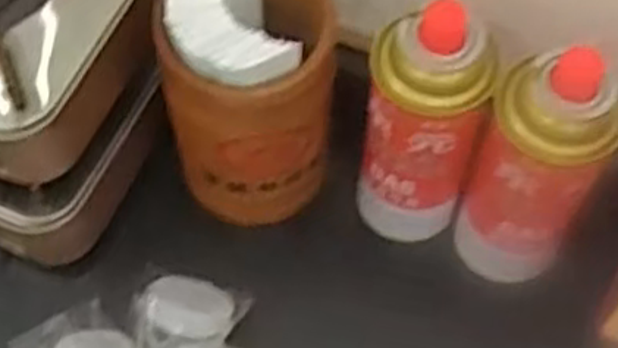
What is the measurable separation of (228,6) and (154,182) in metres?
0.175

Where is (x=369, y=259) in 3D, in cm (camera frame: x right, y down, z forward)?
(4.3, 6.1, 69.1)

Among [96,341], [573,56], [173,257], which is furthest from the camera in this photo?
[173,257]

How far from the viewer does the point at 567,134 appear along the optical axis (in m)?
0.489

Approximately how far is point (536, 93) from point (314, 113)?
122mm

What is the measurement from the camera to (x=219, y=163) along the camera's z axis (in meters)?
0.567

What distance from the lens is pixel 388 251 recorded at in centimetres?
69.5

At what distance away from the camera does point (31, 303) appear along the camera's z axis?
24.22 inches

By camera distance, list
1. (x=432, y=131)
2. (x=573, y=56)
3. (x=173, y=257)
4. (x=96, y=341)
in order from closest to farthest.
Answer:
(x=573, y=56) < (x=432, y=131) < (x=96, y=341) < (x=173, y=257)

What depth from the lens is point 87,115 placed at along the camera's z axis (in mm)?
549

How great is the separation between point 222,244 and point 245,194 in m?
0.080

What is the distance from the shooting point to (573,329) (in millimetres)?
686

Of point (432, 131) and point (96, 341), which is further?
point (96, 341)

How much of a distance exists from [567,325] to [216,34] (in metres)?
0.348

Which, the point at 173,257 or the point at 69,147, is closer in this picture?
the point at 69,147

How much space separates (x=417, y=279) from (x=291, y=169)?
0.167 meters

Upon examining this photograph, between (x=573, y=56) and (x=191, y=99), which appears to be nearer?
(x=573, y=56)

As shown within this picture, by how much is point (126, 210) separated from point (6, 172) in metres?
0.114

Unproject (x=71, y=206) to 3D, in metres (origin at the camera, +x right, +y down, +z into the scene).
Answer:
(-0.143, 0.019, 0.578)

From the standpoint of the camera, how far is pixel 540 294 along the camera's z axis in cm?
69.3

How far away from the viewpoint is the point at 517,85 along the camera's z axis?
490 millimetres

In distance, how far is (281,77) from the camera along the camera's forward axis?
0.503 meters

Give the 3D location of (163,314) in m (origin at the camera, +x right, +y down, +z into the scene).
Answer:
(-0.085, 0.082, 0.562)
